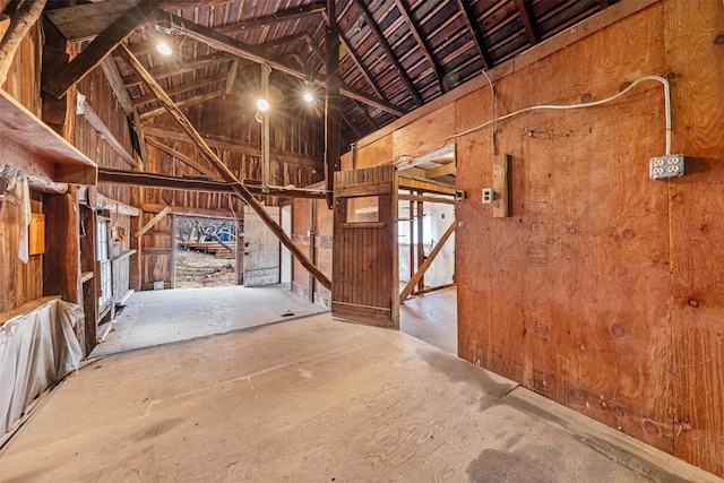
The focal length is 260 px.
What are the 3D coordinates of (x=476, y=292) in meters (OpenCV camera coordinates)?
(1.04, 0.46, 2.36)

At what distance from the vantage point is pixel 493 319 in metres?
2.24

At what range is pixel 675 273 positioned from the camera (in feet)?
4.66

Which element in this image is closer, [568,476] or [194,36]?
[568,476]

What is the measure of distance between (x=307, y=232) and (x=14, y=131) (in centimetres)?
430

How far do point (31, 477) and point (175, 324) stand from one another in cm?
262

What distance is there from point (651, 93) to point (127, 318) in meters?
6.10

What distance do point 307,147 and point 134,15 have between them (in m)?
5.90

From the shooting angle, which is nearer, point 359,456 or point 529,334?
point 359,456

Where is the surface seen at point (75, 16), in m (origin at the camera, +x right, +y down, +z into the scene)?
(-2.41, -1.89, 2.18)

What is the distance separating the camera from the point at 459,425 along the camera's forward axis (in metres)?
1.64

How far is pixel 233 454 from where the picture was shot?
4.66 ft

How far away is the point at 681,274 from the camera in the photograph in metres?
1.40

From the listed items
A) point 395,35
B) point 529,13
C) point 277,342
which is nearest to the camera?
point 277,342

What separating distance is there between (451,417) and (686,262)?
1585 mm

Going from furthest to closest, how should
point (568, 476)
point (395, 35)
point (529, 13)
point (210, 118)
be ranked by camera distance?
point (210, 118) > point (395, 35) > point (529, 13) > point (568, 476)

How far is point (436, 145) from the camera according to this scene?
2.79 m

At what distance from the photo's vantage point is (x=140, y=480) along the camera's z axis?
1.26m

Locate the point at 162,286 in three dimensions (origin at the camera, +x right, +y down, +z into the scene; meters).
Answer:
(-4.92, 1.11, 6.39)

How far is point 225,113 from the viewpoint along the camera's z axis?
6.95 m

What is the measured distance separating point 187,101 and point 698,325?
328 inches

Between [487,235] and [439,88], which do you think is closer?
[487,235]

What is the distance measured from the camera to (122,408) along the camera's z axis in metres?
1.81
